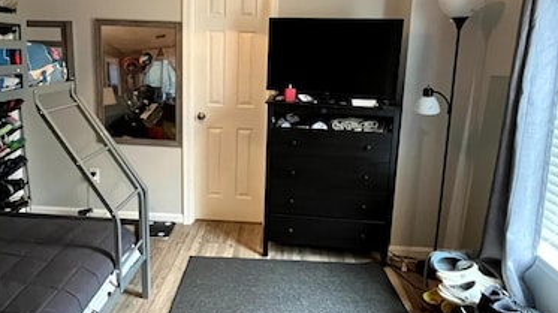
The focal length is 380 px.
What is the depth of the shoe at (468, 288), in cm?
187.6
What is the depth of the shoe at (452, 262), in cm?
216.4
